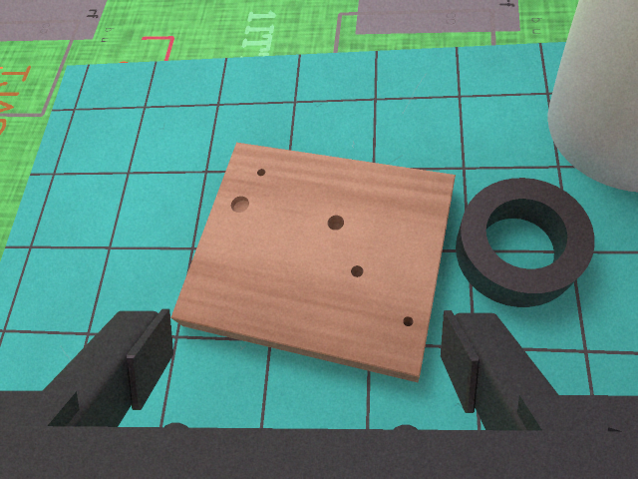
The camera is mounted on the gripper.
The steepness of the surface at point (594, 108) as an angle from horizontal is 85 degrees.
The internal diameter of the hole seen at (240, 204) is 0.9 centimeters.
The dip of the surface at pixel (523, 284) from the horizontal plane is 0 degrees.
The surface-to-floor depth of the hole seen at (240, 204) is 0.4 centimeters.
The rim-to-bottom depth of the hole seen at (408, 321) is 0.8 centimeters.
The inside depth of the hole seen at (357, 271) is 0.7 centimeters.
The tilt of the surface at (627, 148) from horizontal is 85 degrees.
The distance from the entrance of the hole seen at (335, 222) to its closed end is 0.8 centimeters.
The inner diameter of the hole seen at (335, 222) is 0.8 centimeters.
